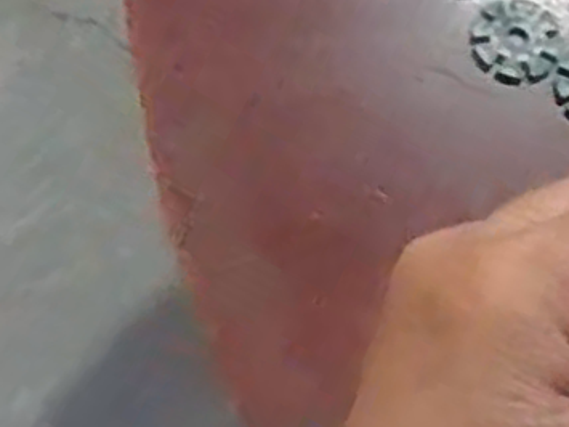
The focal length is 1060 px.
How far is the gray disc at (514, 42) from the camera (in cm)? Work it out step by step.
Opposite edges: (469, 42), (560, 42)
Actual span ~ 3.2 cm
Span in pixels = 560 - 469 = 91 px
Depth = focal length * actual span / span in pixels = 1060 * 3.2 / 91 = 37.3 cm
